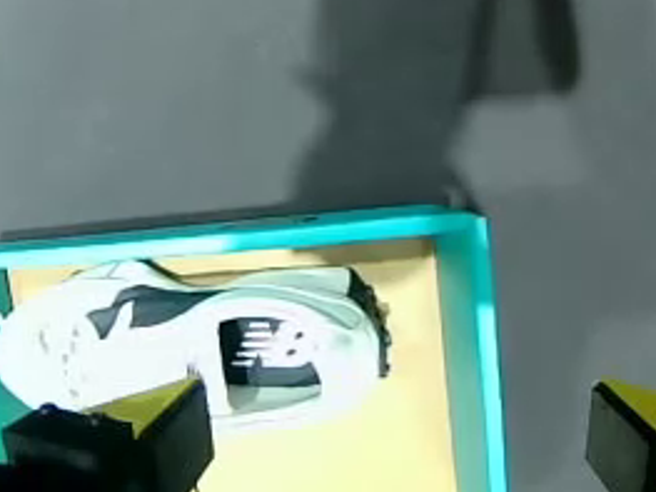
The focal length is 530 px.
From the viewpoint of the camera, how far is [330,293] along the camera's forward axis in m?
0.314

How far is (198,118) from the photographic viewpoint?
37.6 centimetres

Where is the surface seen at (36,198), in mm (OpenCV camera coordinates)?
(-246, -33, 393)

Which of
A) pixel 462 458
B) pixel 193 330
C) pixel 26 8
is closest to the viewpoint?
pixel 193 330

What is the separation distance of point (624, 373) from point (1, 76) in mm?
588

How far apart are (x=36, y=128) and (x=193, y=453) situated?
38.1 centimetres

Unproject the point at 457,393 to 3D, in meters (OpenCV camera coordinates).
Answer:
(0.082, 0.098, 0.331)

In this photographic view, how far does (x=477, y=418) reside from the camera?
26.7 centimetres

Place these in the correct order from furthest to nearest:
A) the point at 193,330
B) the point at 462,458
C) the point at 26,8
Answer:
1. the point at 26,8
2. the point at 462,458
3. the point at 193,330

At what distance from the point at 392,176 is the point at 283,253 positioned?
95 mm

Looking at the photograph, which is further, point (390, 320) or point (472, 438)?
point (390, 320)

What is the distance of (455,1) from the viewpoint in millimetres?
353

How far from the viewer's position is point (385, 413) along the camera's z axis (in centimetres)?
38.1

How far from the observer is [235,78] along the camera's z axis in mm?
371

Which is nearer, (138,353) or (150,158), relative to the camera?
(138,353)

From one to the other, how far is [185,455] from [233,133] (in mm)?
303

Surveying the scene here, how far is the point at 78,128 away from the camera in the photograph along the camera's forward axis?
0.384 m

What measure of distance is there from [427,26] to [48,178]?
32.4 centimetres

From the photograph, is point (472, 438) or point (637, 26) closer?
point (472, 438)

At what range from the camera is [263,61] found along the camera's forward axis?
0.368 meters

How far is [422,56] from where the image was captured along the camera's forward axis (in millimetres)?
360

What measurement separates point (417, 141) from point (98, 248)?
22.8 cm

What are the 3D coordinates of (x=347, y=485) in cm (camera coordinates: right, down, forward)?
(0.9, 19.0, 38.9)
